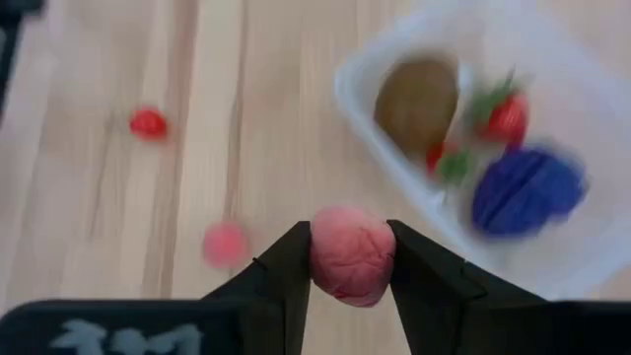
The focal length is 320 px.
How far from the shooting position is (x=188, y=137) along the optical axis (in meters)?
0.258

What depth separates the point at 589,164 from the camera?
0.210 metres

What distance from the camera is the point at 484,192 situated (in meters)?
0.182

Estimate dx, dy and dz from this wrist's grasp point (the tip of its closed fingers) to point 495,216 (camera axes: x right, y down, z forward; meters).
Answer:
(0.090, 0.002, 0.069)

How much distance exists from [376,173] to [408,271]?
152 mm

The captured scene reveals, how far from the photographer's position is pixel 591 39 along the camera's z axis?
0.227 meters

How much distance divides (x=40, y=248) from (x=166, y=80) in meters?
0.170

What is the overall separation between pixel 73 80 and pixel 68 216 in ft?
0.411

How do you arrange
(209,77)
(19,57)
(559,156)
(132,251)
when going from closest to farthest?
(559,156)
(132,251)
(209,77)
(19,57)

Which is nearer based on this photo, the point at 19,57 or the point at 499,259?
the point at 499,259

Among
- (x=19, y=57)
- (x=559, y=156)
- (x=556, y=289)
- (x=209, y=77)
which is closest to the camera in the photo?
(x=559, y=156)

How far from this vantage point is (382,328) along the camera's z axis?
0.208 metres

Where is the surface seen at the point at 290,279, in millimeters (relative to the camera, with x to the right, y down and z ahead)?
(-6, 21, 67)

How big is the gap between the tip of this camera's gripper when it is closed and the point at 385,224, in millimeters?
18

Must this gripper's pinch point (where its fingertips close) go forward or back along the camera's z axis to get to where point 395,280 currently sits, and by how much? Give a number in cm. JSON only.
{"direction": "back", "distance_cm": 1.7}

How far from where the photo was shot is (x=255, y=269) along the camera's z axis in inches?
2.75

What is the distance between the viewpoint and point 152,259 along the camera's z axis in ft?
0.791

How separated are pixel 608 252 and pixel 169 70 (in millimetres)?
349

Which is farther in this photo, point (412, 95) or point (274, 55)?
point (274, 55)

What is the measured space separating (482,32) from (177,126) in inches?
9.86

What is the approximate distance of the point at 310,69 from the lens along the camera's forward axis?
25.5 centimetres

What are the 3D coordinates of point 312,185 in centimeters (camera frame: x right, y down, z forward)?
(-0.3, 0.4, 23.5)

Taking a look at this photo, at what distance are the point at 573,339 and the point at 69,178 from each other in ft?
1.086

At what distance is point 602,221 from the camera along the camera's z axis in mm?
202

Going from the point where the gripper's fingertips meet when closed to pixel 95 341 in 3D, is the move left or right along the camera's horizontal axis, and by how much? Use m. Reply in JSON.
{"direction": "left", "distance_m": 0.036}

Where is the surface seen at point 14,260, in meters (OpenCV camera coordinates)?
(-0.246, 0.066, 0.257)

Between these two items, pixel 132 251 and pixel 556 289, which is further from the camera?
pixel 132 251
